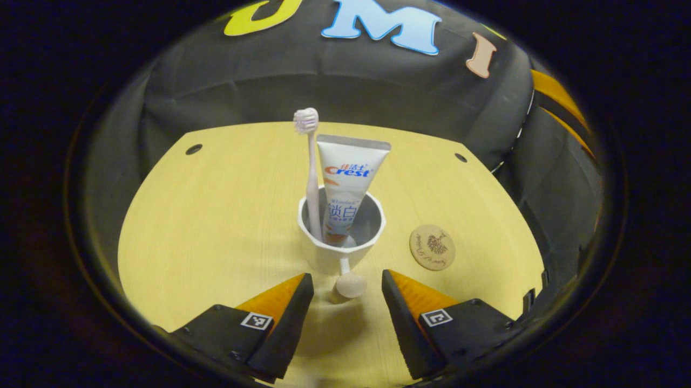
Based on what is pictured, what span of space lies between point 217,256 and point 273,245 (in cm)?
10.6

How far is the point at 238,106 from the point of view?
1.471ft

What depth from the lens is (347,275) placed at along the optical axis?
13.3cm

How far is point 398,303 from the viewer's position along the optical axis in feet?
0.298

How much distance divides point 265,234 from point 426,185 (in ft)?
1.299

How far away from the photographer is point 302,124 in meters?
0.120

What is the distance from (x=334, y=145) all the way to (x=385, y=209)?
24.0 cm

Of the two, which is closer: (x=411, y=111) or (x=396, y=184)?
(x=396, y=184)

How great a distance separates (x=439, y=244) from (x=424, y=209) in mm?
97

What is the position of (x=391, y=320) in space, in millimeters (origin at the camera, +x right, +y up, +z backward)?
(68, -205, -189)

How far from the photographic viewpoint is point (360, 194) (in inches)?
6.21

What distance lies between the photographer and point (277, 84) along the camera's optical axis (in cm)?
41.2

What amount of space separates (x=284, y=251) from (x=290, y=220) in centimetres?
6.4

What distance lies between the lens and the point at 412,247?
0.284m

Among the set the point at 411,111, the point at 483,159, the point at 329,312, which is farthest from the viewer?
the point at 483,159

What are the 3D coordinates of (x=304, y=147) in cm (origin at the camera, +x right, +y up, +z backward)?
(-11.0, 15.8, -43.8)

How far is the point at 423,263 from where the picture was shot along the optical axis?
10.35 inches

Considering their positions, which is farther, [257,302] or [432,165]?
[432,165]

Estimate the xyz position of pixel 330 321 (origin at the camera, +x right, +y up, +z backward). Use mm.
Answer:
(-21, -192, -182)

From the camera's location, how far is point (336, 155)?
131mm

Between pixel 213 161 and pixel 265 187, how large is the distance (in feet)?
0.696

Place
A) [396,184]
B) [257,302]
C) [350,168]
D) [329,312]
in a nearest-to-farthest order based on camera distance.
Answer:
[257,302] → [350,168] → [329,312] → [396,184]

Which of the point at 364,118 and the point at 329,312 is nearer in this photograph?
the point at 329,312
